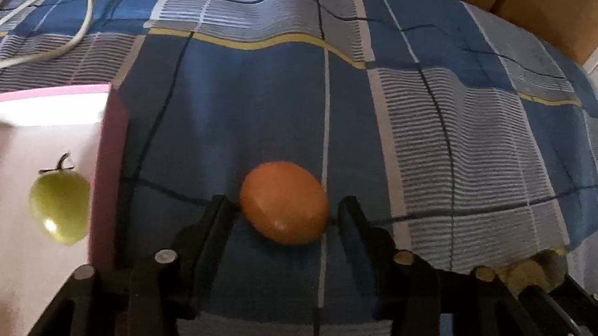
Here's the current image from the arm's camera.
Would a right-to-left scan of this photo reach the green fruit located at (60, 206) before the orange fruit located at (284, 203)?
no
After a horizontal flip of the picture, which one should I tell a viewer is the leftmost, the orange fruit located at (284, 203) or the green fruit located at (60, 206)?
the orange fruit
